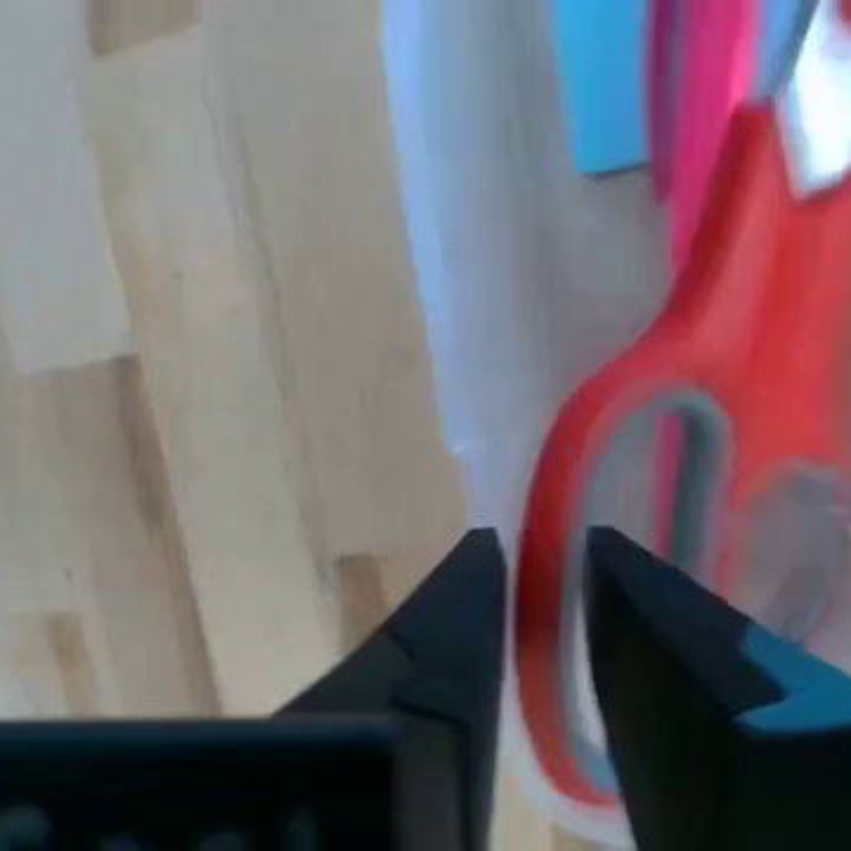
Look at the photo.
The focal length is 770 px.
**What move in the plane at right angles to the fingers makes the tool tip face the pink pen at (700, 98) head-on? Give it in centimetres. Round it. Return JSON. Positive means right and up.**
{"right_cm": 2, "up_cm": 6}

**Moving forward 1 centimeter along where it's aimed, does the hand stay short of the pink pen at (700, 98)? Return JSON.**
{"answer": true}

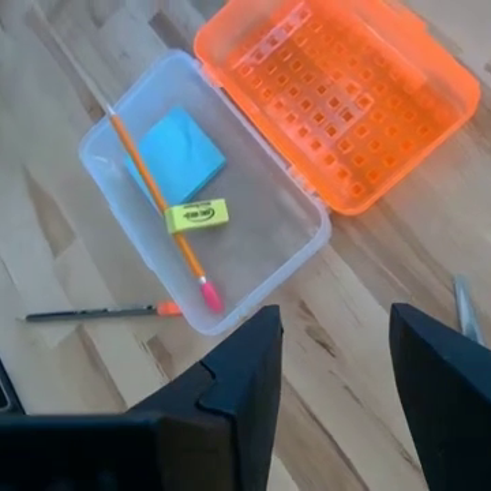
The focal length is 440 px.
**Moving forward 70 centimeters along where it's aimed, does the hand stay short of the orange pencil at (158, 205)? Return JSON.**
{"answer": false}

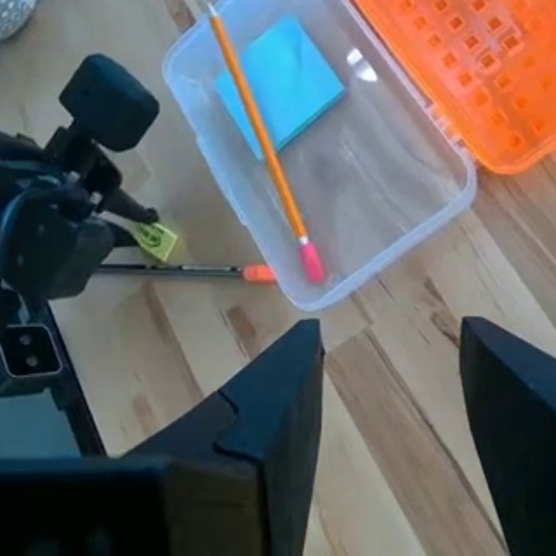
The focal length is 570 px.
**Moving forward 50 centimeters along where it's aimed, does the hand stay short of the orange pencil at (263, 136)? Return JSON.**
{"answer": false}

